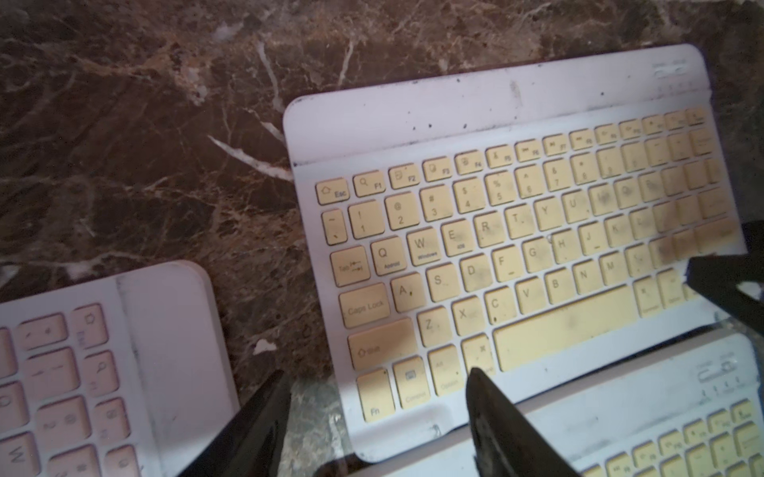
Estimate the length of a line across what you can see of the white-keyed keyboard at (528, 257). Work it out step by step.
Physical span ≈ 15.0 cm
Edge pixels: (488, 71), (556, 385)
Apparent span = sqrt((556 - 488)^2 + (385 - 71)^2) = 321 px
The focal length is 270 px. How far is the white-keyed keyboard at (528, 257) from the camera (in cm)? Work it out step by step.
Distance from the camera = focal length * physical span / apparent span = 270 * 15.0 / 321 = 12.6 cm
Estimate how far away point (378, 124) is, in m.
0.123
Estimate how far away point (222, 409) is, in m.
0.105
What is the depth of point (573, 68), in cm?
14.6
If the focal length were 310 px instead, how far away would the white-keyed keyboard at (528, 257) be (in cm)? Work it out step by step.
Distance from the camera = focal length * physical span / apparent span = 310 * 15.0 / 321 = 14.5 cm
